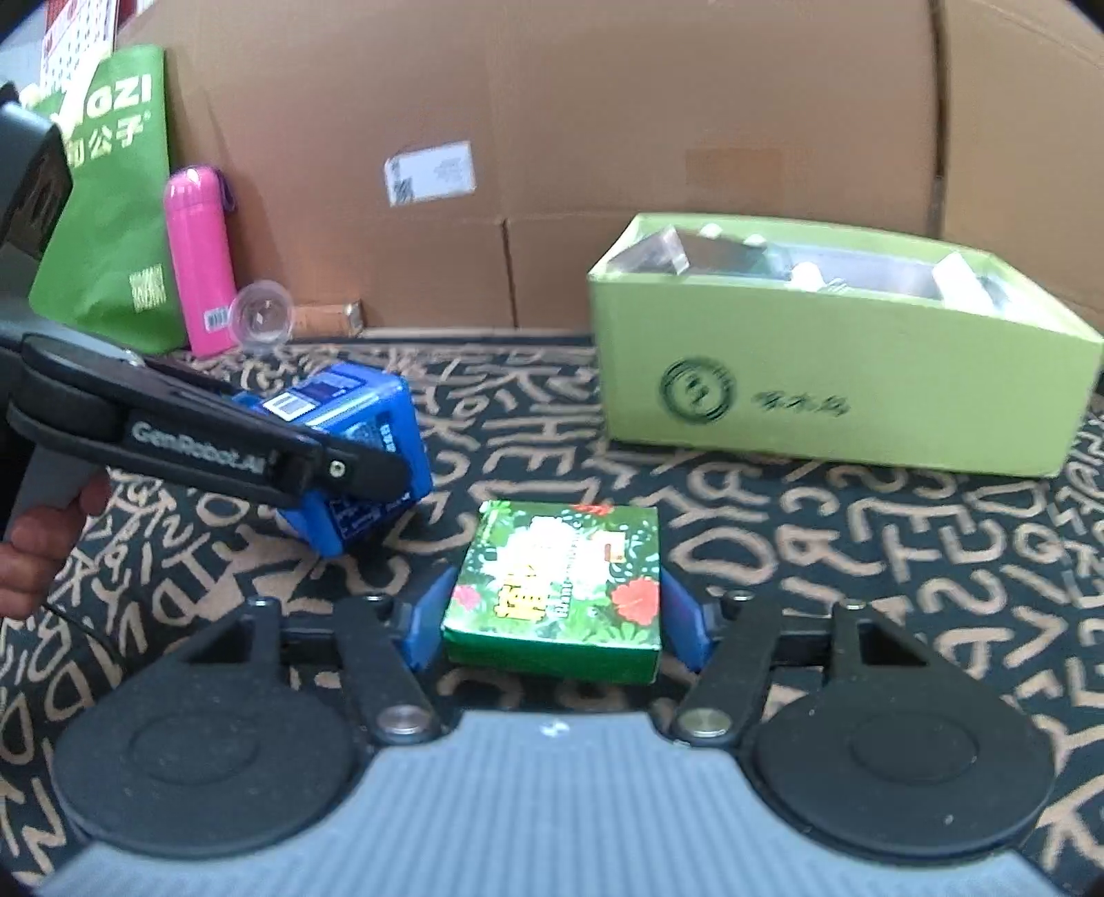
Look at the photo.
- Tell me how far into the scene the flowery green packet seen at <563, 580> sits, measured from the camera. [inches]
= 4.8
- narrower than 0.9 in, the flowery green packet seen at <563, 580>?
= no
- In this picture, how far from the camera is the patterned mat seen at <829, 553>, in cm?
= 17.9
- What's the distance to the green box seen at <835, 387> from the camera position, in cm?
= 19.4
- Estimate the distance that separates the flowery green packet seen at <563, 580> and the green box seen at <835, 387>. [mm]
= 150
